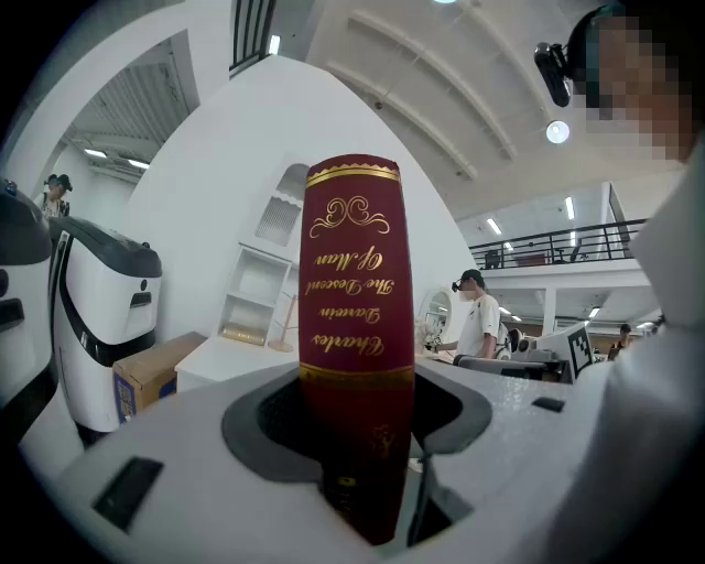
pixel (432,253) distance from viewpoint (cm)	167
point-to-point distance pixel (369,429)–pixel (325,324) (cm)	6
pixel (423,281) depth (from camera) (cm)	160
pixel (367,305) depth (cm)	7
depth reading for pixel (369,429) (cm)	6
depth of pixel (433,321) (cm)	167
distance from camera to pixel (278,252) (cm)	81
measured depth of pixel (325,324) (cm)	7
